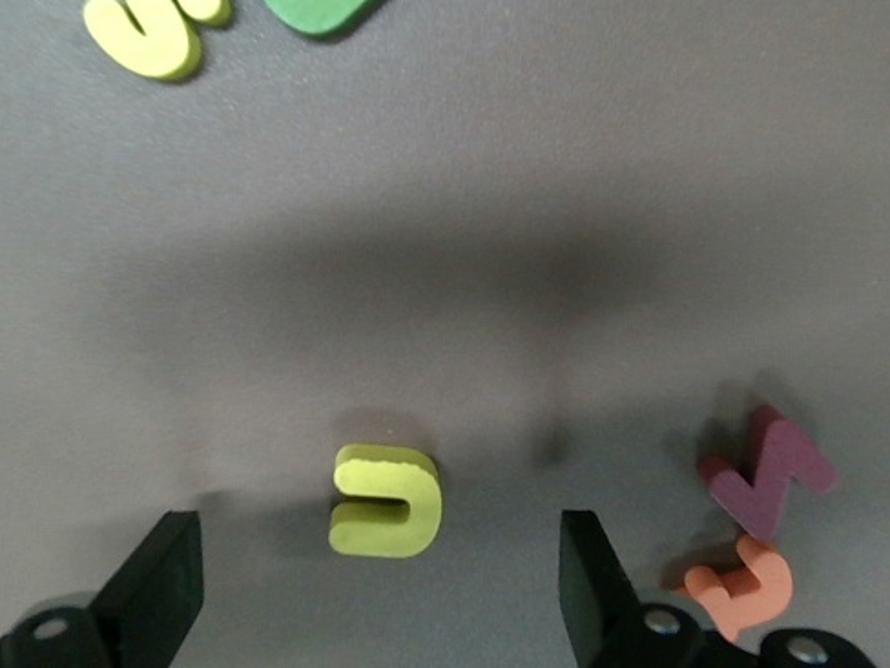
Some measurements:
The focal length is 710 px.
> Tell me the horizontal and vertical moves to align the end effector with the orange letter at pixel 745,586. Use centimetres. Roughly is fine. Write numbers in words.
eight centimetres to the right, then one centimetre down
> In which direction and by how much should the end effector translate sideways to align with the maroon letter at pixel 772,473? Use centimetres. Roughly is fine. Write numbers in words.
nine centimetres to the right
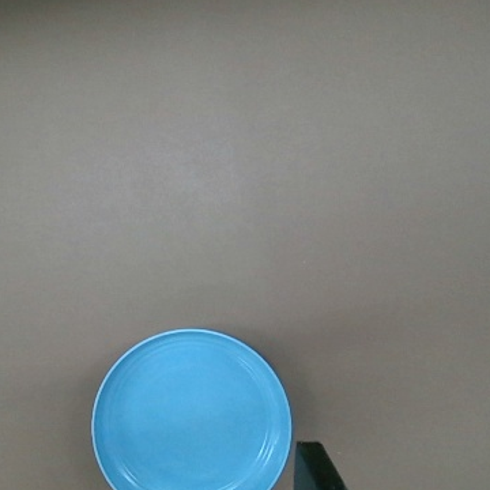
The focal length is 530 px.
> In which direction and by how much should the end effector translate sideways to align with the blue plate at pixel 192,428? Use centimetres. Roughly is fine. Write numbers in words.
three centimetres to the right
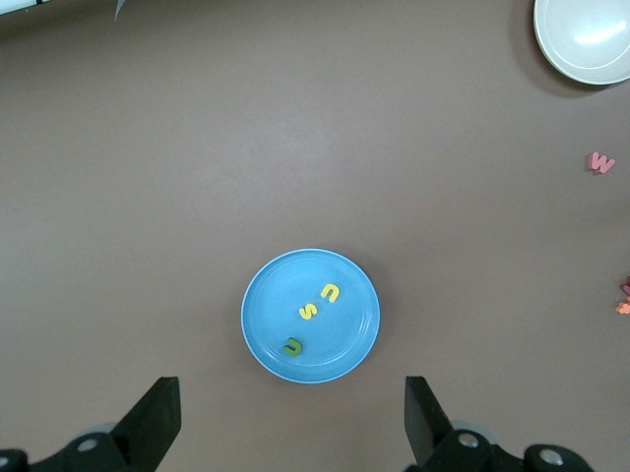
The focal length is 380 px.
> In which direction and by how much should the end effector translate sideways to align with the blue plate at pixel 347,345? Use centimetres. Roughly is fine. Write numbers in words.
five centimetres to the right
